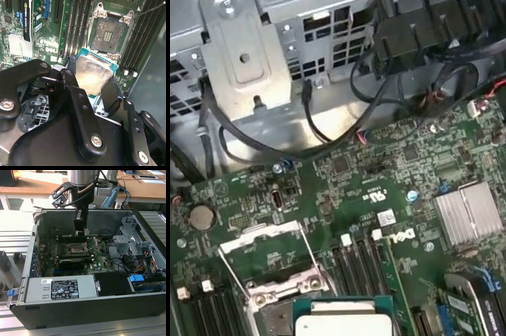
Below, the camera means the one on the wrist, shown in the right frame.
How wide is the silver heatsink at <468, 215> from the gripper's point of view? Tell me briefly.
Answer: The real-world width of the silver heatsink at <468, 215> is close to 4.4 cm.
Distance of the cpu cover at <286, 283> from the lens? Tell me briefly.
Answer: From where the picture was taken, the cpu cover at <286, 283> is about 28.0 cm away.
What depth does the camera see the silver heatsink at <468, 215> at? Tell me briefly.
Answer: Seen from the camera, the silver heatsink at <468, 215> lies at a depth of 27.8 cm.
